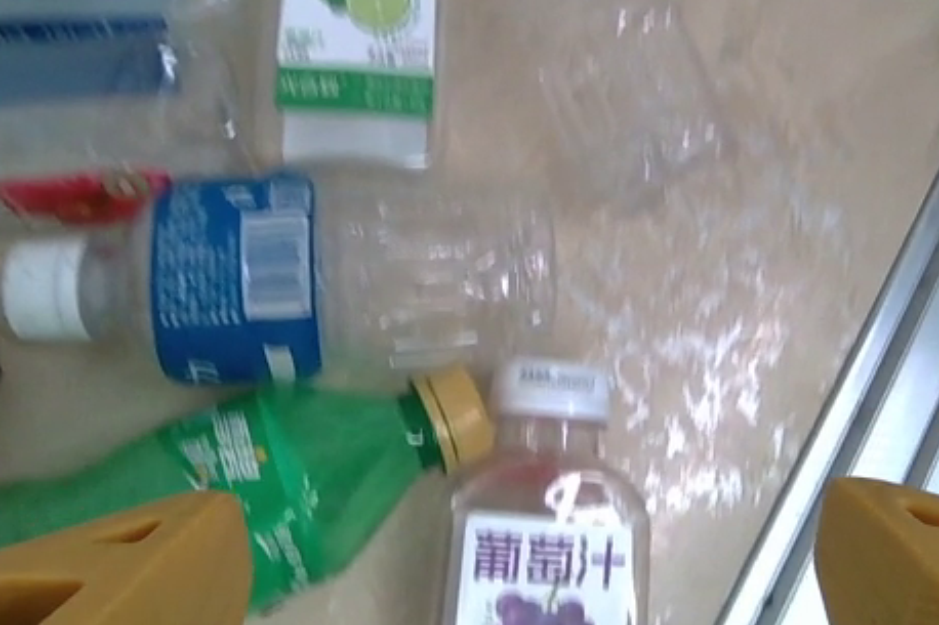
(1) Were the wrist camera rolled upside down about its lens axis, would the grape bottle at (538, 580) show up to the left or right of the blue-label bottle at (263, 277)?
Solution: left
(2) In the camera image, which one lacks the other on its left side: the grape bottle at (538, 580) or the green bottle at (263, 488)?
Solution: the green bottle
